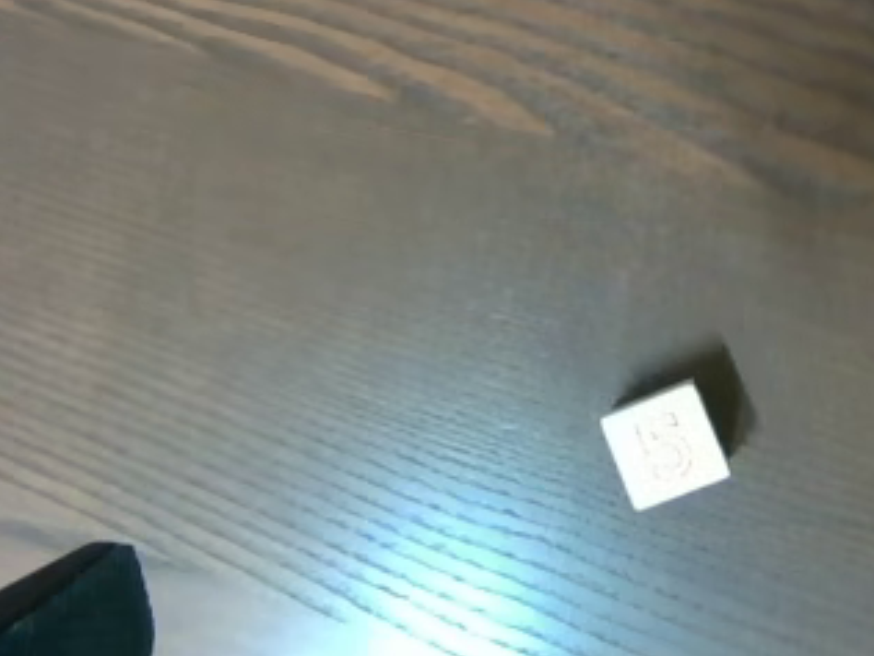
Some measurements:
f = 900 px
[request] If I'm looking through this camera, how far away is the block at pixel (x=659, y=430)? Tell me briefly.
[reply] The distance between the lens and the block at pixel (x=659, y=430) is 0.271 m.
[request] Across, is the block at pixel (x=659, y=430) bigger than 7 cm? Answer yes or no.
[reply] No.
